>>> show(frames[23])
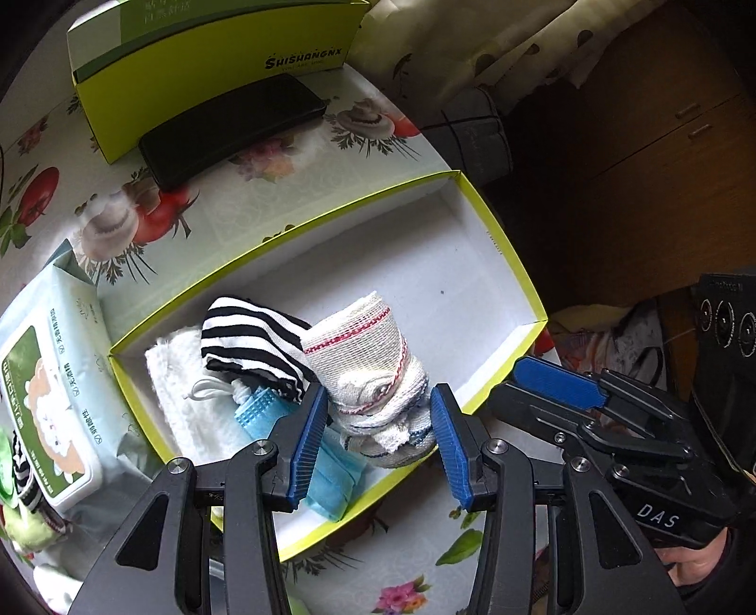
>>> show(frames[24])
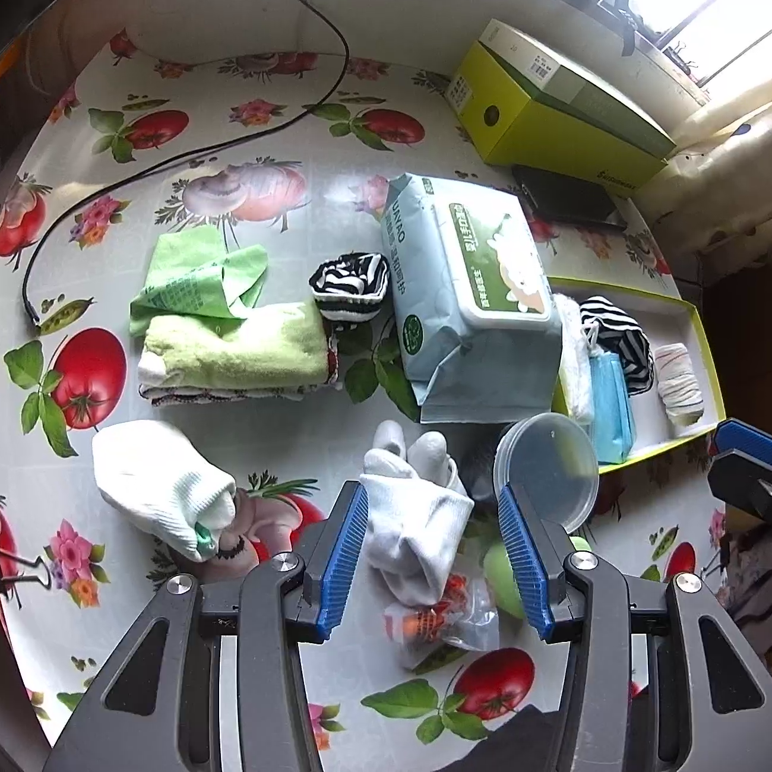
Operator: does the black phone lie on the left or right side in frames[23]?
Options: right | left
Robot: left
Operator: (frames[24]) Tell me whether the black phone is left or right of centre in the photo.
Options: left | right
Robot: right
